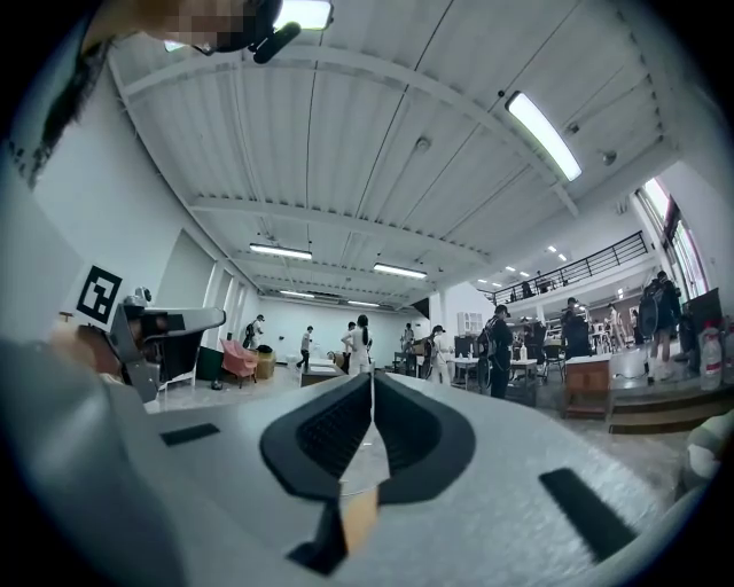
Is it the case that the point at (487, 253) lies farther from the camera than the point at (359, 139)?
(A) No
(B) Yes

(B) Yes

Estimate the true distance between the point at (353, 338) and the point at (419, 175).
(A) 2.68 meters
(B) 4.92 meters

(A) 2.68 meters

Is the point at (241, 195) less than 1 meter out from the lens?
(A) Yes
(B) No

(B) No

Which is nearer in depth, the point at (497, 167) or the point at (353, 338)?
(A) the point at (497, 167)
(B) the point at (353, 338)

(A) the point at (497, 167)

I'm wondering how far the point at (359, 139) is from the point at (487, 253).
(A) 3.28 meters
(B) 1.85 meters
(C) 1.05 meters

(A) 3.28 meters

